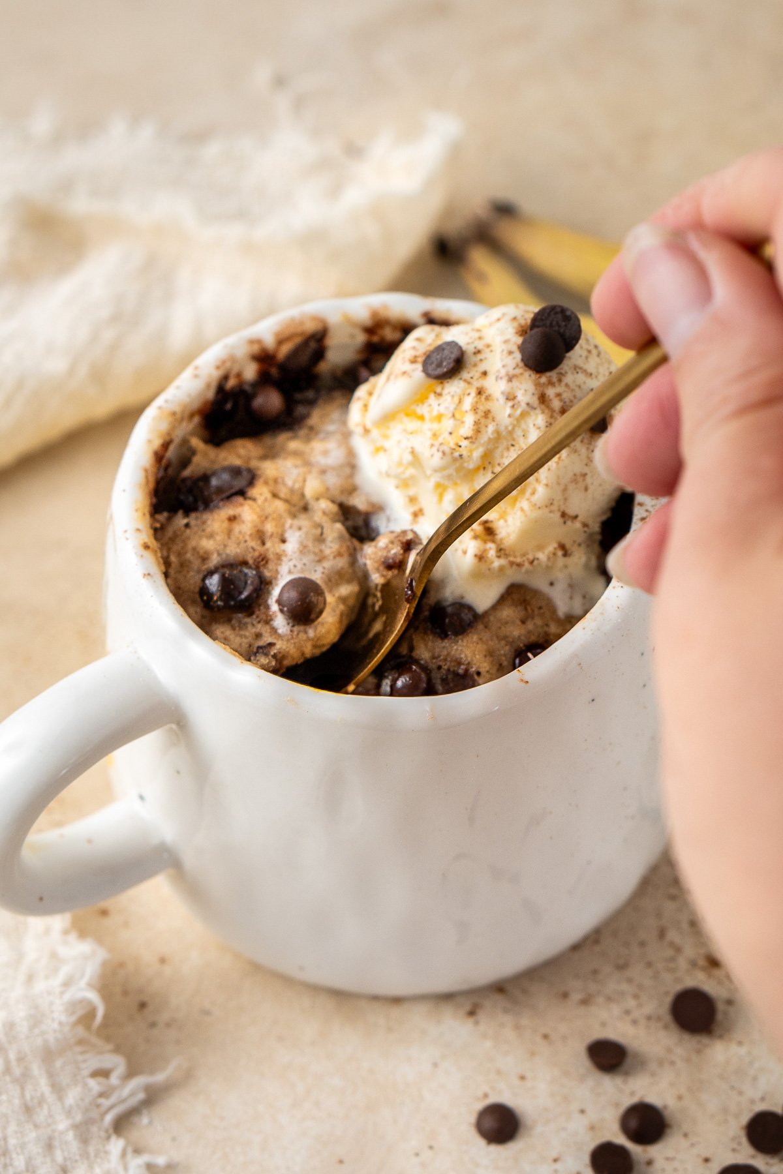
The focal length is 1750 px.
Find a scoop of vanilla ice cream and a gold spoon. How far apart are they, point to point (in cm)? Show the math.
Scoop of vanilla ice cream: pixel (473, 446), depth ≈ 28.0 cm
Gold spoon: pixel (484, 499), depth ≈ 25.9 cm
Difference across the image ≈ 1.0 cm
Depth difference = 28.0 - 25.9 = 2.1 cm
Straight-line distance = sqrt(difference across the image^2 + depth difference^2) = sqrt(1.0^2 + 2.1^2) = 2.3 cm
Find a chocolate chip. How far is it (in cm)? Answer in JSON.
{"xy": [213, 487], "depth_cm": 29.7}
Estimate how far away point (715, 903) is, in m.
0.204
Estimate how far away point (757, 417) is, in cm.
20.6
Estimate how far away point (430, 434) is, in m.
0.284
